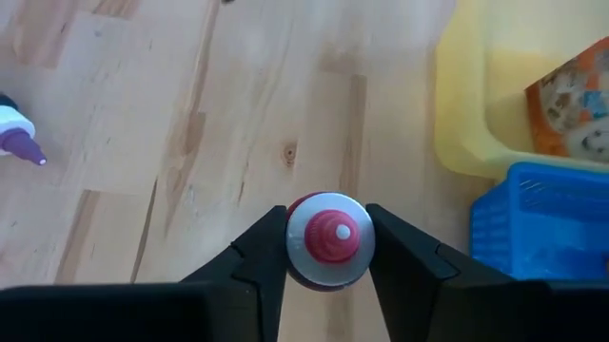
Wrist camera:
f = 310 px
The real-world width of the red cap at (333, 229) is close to 0.015 m.
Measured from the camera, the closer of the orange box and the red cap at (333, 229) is the red cap.
